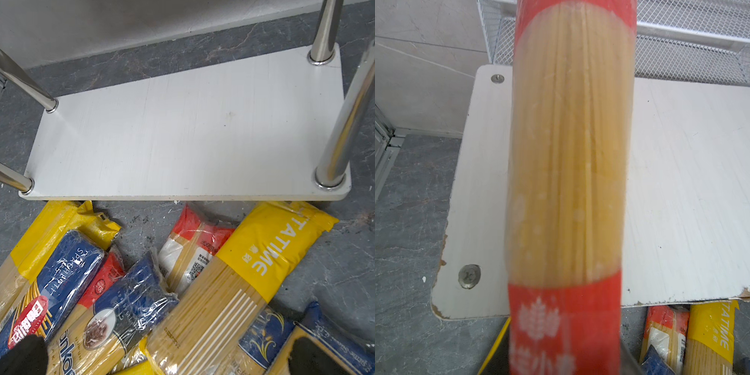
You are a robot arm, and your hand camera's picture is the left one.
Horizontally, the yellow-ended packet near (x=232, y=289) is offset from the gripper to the right.
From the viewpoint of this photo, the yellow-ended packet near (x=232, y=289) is 11.3 inches away.
